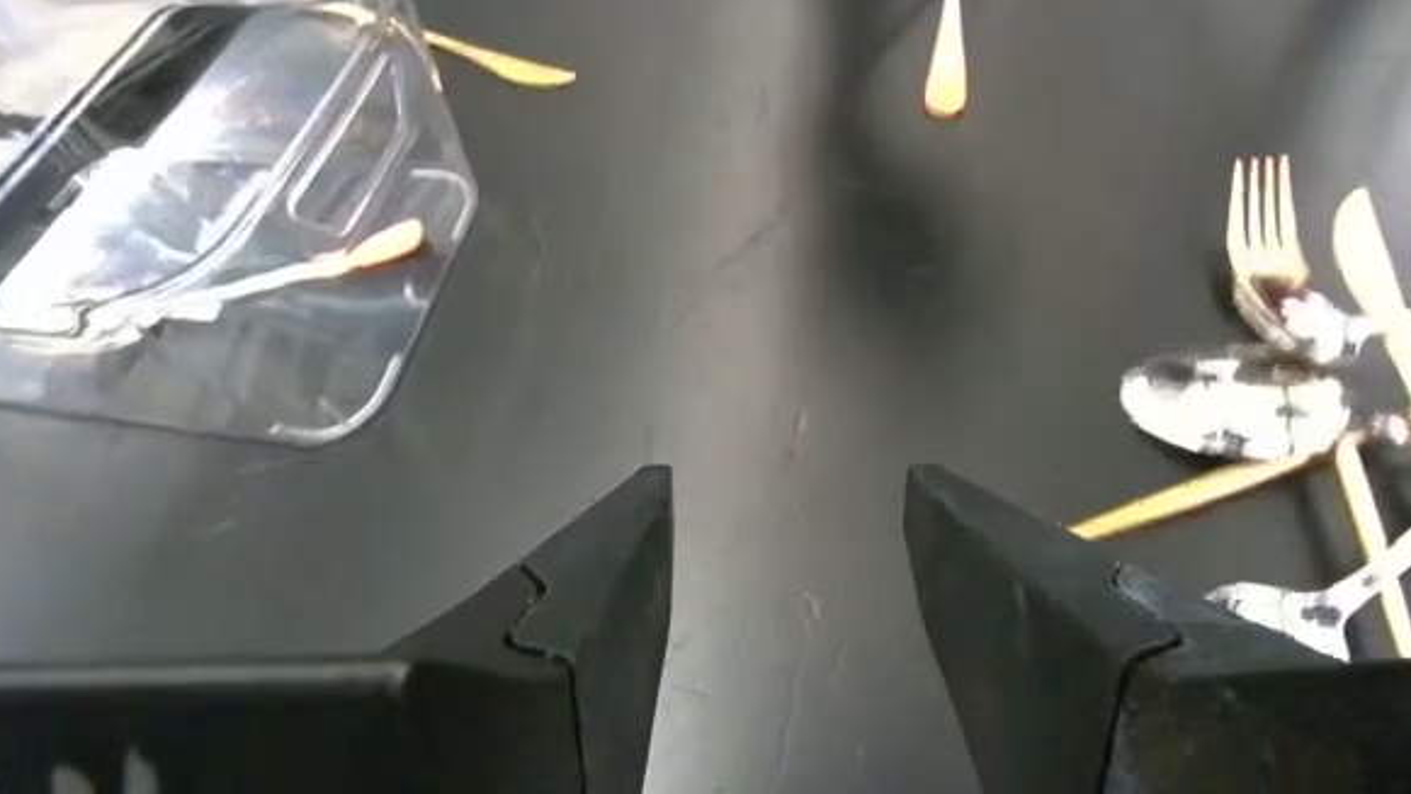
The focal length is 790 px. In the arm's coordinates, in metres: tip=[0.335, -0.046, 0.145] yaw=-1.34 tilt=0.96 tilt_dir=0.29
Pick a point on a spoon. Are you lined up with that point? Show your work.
Spoon: pixel (1307, 615)
Spot straight below the gripper: (799, 710)
Offset right in the image ≈ 0.145 m
Offset up in the image ≈ 0.020 m
Image right, in the arm's axes = (cos(yaw), sin(yaw)) = (cos(-1.34), sin(-1.34)) = (0.229, -0.973)
Image up, in the arm's axes = (-sin(yaw), cos(yaw)) = (0.973, 0.229)
Move = offset right * image right + offset up * image up = 0.145 * (0.229, -0.973) + 0.020 * (0.973, 0.229) = (0.053, -0.137) m
Goal = tip + move = (0.335, -0.046) + (0.053, -0.137) = (0.388, -0.183) m
Length of the move = sqrt(0.053^2 + (-0.137)^2) = 0.147 m
Lined up (within 0.02 m)? 0.147 >= 0.02, so no
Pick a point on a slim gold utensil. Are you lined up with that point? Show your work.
Slim gold utensil: pixel (525, 74)
Spot straight below the gripper: (799, 710)
Offset right in the image ≈ -0.122 m
Offset up in the image ≈ 0.305 m
Image right, in the arm's axes = (cos(yaw), sin(yaw)) = (cos(-1.34), sin(-1.34)) = (0.229, -0.973)
Image up, in the arm's axes = (-sin(yaw), cos(yaw)) = (0.973, 0.229)
Move = offset right * image right + offset up * image up = -0.122 * (0.229, -0.973) + 0.305 * (0.973, 0.229) = (0.269, 0.189) m
Goal = tip + move = (0.335, -0.046) + (0.269, 0.189) = (0.604, 0.143) m
Length of the move = sqrt(0.269^2 + 0.189^2) = 0.329 m
Lined up (within 0.02 m)? 0.329 >= 0.02, so no
